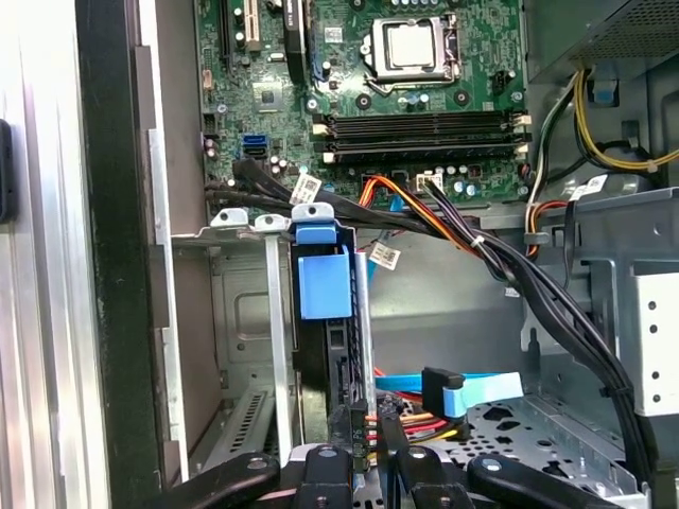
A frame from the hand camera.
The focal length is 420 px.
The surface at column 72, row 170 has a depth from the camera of 321 millimeters.
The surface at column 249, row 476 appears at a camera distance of 99 millimeters.
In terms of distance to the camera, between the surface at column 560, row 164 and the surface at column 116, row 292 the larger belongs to the surface at column 560, row 164.
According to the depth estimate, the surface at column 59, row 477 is 324 millimeters from the camera.
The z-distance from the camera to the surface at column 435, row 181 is 296 millimeters.
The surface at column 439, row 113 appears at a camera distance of 314 millimeters.
